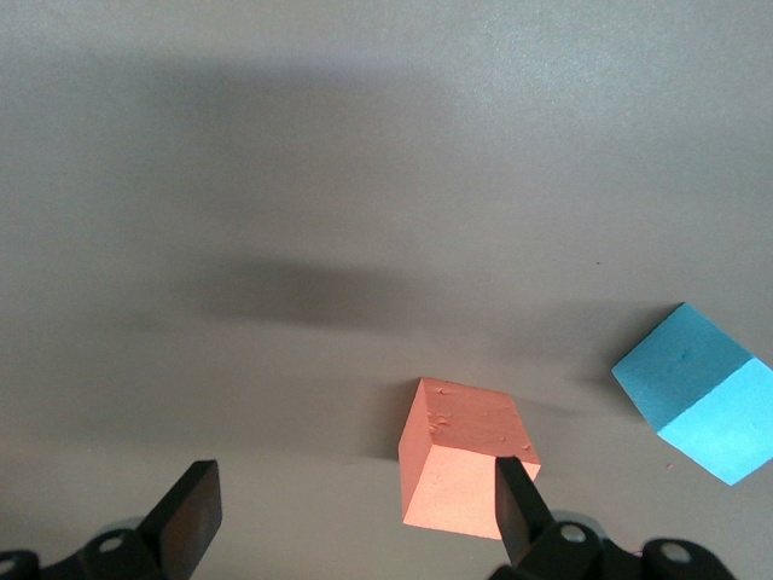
**Question:** From the camera's view, to which side is the orange block at x=460, y=425 displaced from the gripper, left or right?
**Answer:** Right.

**Question:** In a horizontally flipped copy of this photo, which side of the cyan block at x=698, y=387 would the orange block at x=460, y=425 be on: right or left?
**Answer:** Right.

**Question:** Suppose the image were accidentally flipped left-to-right. On which side of centre would the cyan block at x=698, y=387 then be, left or right?
**Answer:** Left.

